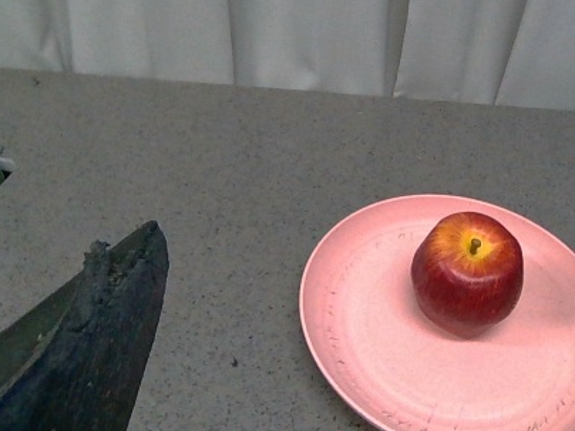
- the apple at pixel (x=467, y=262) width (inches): 3.0
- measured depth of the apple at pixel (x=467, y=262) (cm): 38.4
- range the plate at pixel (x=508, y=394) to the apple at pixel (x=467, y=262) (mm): 92
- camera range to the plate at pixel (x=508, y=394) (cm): 37.8
